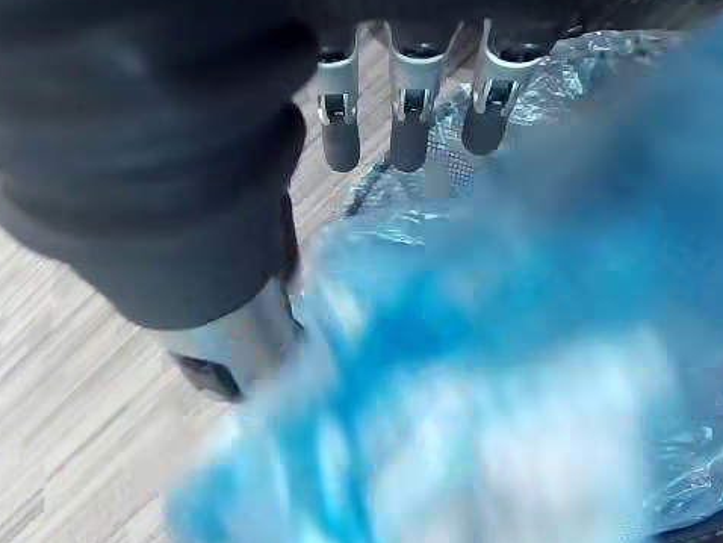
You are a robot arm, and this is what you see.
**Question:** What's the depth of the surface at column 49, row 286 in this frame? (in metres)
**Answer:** 1.078 metres

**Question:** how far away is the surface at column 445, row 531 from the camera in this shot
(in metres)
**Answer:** 0.131 metres

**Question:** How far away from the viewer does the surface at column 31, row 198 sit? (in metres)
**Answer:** 0.090 metres

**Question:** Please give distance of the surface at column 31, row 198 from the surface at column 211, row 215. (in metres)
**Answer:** 0.034 metres

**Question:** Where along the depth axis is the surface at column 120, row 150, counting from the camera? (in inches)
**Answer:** 3.1 inches

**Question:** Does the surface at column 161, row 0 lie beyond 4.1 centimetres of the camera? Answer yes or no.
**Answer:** yes

